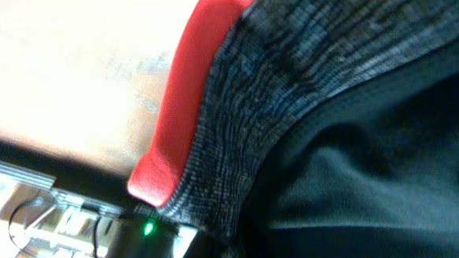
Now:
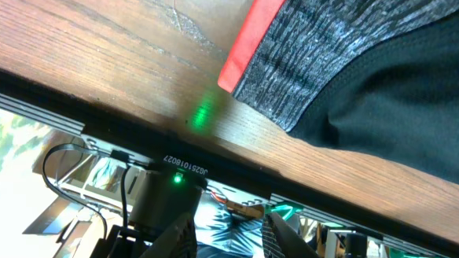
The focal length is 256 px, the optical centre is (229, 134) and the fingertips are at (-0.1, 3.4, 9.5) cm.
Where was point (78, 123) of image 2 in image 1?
[49, 177]
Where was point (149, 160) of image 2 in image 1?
[120, 212]
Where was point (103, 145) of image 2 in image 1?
[73, 199]
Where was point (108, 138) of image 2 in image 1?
[79, 191]
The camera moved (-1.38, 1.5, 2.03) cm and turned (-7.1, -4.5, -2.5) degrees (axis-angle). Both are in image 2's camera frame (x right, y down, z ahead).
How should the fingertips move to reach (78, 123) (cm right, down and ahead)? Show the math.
Same point in image 1: (49, 177)
Lens distortion: small, but there's too little parallax to triangulate reliably
Depth ≈ 24.5 cm
Right of the camera = (x − centre x) × depth ÷ focal length = (78 − 229) × 24.5 ÷ 256 = -14.5 cm
Down from the camera = (y − centre y) × depth ÷ focal length = (123 − 134) × 24.5 ÷ 256 = -1.1 cm
Offset = (right, down, depth) − fingertips = (-14.5, -1.1, 24.5) − (-0.1, 3.4, 9.5) = (-14.4, -4.5, 15.0) cm
Is that point where the fingertips would close? no
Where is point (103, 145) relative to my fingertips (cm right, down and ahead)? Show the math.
Same point in image 1: (73, 199)
Lens distortion: small, but there's too little parallax to triangulate reliably
Depth ≈ 25.7 cm
Right of the camera = (x − centre x) × depth ÷ focal length = (103 − 229) × 25.7 ÷ 256 = -12.6 cm
Down from the camera = (y − centre y) × depth ÷ focal length = (145 − 134) × 25.7 ÷ 256 = 1.1 cm
Offset = (right, down, depth) − fingertips = (-12.6, 1.1, 25.7) − (-0.1, 3.4, 9.5) = (-12.5, -2.3, 16.2) cm
Is that point where the fingertips would close? no
